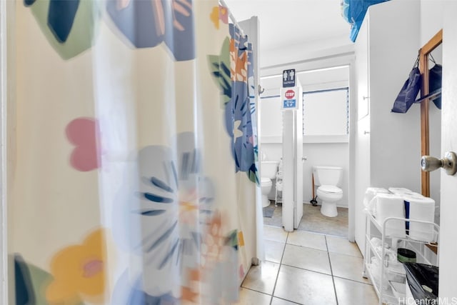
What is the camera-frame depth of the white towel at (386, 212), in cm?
111.8
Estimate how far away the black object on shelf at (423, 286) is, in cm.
88.5
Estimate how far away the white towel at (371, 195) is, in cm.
135.1
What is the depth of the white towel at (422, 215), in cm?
105.0
